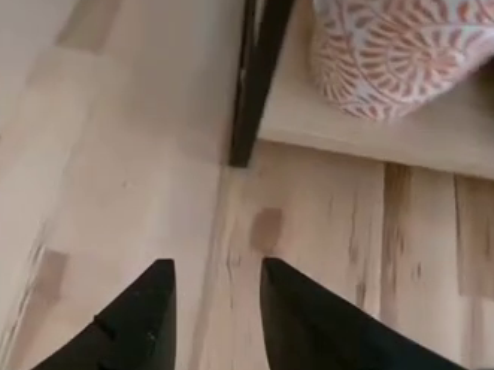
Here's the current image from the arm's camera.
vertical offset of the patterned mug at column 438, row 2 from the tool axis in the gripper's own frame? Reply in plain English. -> For the arm to point straight at the patterned mug at column 438, row 2, its up/down shift in gripper coordinates is 6.0 centimetres up.
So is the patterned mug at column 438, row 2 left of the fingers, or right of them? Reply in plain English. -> With respect to the fingers, the patterned mug at column 438, row 2 is located on the right.
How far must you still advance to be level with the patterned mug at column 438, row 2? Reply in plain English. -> Along the gripper's pointing direction, the patterned mug at column 438, row 2 lies ahead of the fingertips by 8.1 centimetres.
